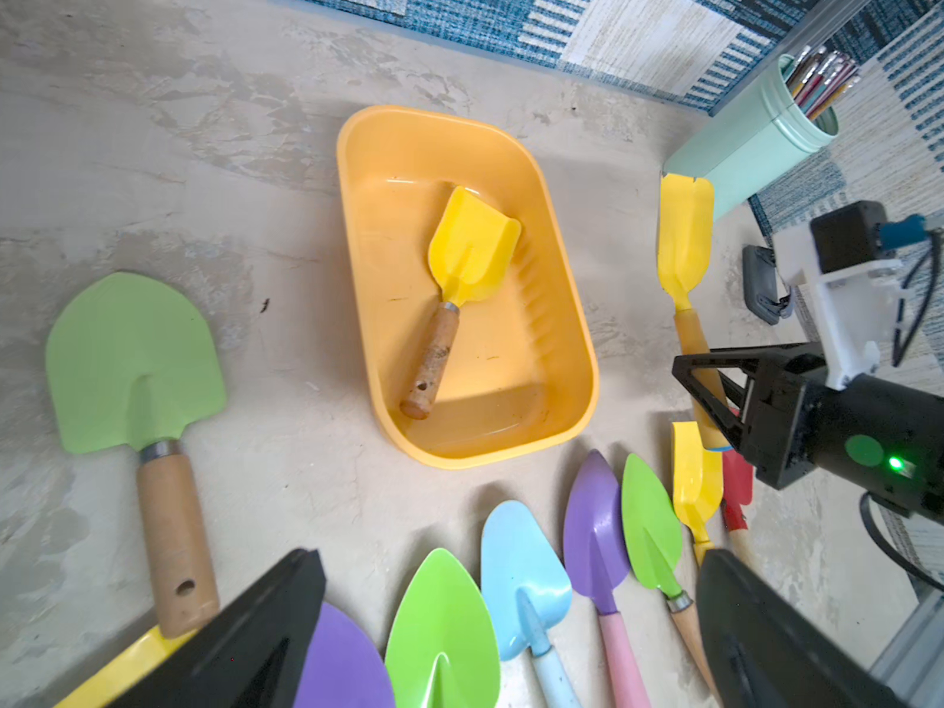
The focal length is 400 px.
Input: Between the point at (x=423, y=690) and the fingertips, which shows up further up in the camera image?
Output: the fingertips
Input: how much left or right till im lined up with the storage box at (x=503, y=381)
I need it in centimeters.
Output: left by 0.7
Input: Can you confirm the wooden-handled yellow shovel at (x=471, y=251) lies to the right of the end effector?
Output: no
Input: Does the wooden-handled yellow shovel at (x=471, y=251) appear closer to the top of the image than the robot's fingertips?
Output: yes
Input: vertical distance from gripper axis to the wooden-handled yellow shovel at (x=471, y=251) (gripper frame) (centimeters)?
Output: up by 0.4
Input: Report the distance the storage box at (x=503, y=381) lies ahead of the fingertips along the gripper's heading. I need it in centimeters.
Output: 21.6
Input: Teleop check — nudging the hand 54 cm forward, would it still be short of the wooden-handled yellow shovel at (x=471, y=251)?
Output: no
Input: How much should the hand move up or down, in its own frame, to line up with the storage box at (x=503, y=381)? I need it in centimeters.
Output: down by 8.5
